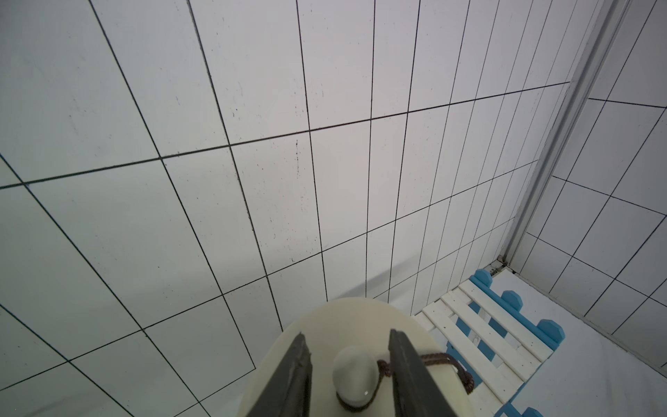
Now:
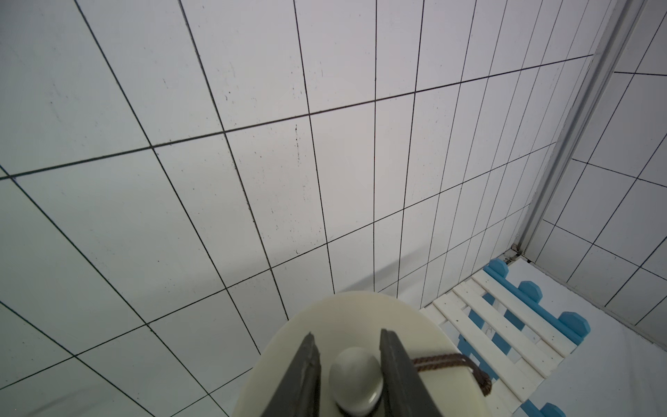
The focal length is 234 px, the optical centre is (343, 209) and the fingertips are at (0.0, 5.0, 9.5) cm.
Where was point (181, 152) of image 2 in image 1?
[187, 163]
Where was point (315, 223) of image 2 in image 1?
[311, 232]
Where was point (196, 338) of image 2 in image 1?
[190, 344]
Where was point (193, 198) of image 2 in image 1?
[196, 207]
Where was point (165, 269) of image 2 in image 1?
[165, 275]
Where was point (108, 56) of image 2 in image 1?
[126, 75]
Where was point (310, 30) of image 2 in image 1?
[314, 54]
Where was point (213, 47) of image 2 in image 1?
[224, 69]
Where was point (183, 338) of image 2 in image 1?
[178, 345]
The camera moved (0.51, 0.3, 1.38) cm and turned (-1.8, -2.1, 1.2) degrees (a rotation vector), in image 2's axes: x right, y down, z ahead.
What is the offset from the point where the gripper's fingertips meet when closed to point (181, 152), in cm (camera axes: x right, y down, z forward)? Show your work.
Match in image 1: (187, 163)
Lens distortion: small
With the camera's turn undone = (187, 163) rotated by (1.8, 2.1, -1.2) degrees = (197, 160)
Disparity in x = 197 - 181 = 16 px
Pixels from centre = 197 - 343 = -146 px
Depth = (focal length * move right - pixels from centre * move ahead) / disparity = (234 * 0.51 - (-146) * 1.38) / 16 = (119.34 - (-201.48)) / 16 = 320.82 / 16 = 20.1 cm
Right of the camera: about -14.0 cm
Down from the camera: about -4.6 cm
From the fingertips = (right, down, depth) - fingertips = (-14.0, -4.6, 20.1) - (0.0, 5.0, 9.5) = (-14.0, -9.6, 10.6) cm
Would the fingertips close on that exact spot? no
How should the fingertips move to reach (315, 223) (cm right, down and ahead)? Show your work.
Match in image 1: (311, 232)
Lens distortion: small
With the camera's turn undone = (311, 232) rotated by (1.8, 2.1, -1.2) degrees = (320, 225)
Disparity in x = 320 - 315 = 5 px, too small to triangulate
Depth by eye: about 28.9 cm
Right of the camera = (x - centre x) * depth / focal length = (315 - 343) * 28.9 / 234 = -3.5 cm
Down from the camera = (y - centre y) * depth / focal length = (223 - 209) * 28.9 / 234 = 1.7 cm
From the fingertips = (right, down, depth) - fingertips = (-3.5, 1.7, 28.9) - (0.0, 5.0, 9.5) = (-3.5, -3.3, 19.4) cm
Would the fingertips close on that exact spot? no
